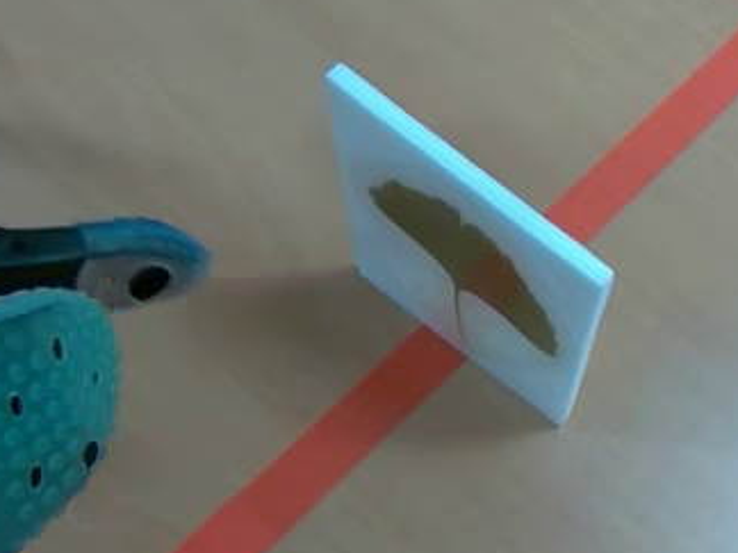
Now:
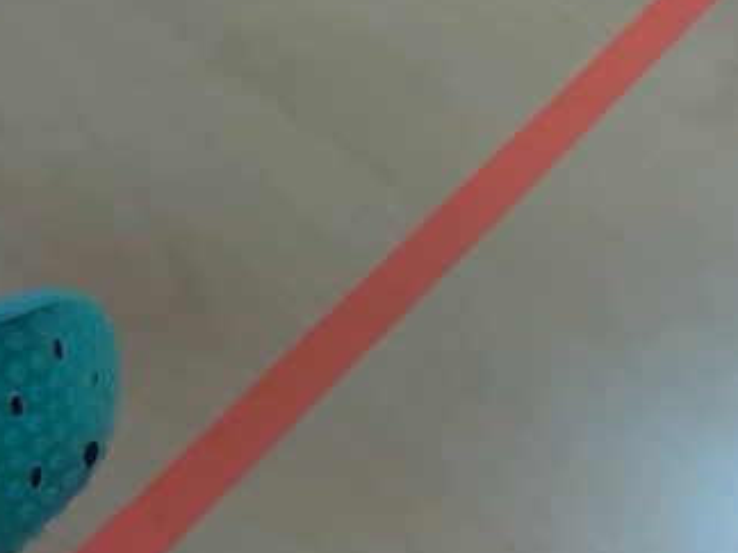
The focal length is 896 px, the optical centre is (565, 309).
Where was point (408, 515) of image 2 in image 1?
[512, 521]
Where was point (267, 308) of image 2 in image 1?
[375, 305]
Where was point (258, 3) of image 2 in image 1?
out of view
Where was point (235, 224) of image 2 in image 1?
[344, 219]
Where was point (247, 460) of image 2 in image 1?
[352, 458]
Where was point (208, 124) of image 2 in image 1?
[319, 118]
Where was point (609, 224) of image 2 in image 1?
[719, 231]
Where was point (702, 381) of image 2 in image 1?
out of view
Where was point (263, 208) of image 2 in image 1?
hidden
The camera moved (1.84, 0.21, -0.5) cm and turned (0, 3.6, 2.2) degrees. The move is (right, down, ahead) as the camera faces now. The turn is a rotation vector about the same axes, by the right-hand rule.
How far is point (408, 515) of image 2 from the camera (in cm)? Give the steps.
Same point in image 1: (512, 521)
Lens distortion: small
Corrected for the turn = (512, 521) rotated by (0, -3.6, -2.2) degrees = (463, 525)
Disparity in x = 463 - 408 = 55 px
Pixels from centre = 463 - 565 = -102 px
Depth = (focal length * move right - pixels from centre * move ahead) / disparity = (896 * 1.84 - (-102) * (-0.5)) / 55 = (1648.64 - 51) / 55 = 1597.64 / 55 = 29.0 cm
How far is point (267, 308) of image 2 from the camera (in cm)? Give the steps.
Same point in image 1: (375, 305)
Lens distortion: small
Corrected for the turn = (375, 305) rotated by (0, -3.6, -2.2) degrees = (315, 313)
Disparity in x = 315 - 267 = 48 px
Pixels from centre = 315 - 565 = -250 px
Depth = (focal length * move right - pixels from centre * move ahead) / disparity = (896 * 1.84 - (-250) * (-0.5)) / 48 = (1648.64 - 125) / 48 = 1523.64 / 48 = 31.7 cm
